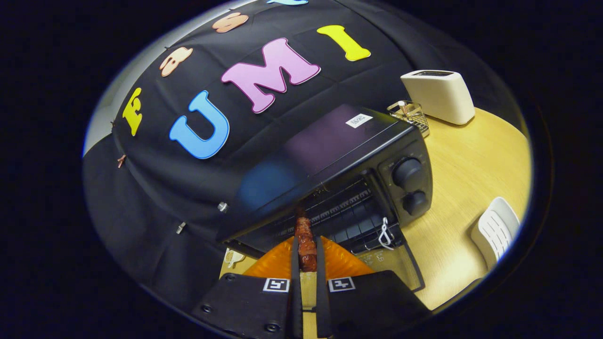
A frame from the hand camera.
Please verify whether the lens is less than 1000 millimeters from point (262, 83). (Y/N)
Y

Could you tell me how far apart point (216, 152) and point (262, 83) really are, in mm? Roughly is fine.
410 millimeters

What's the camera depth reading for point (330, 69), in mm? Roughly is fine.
494 millimeters

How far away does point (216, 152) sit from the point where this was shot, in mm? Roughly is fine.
634 millimeters

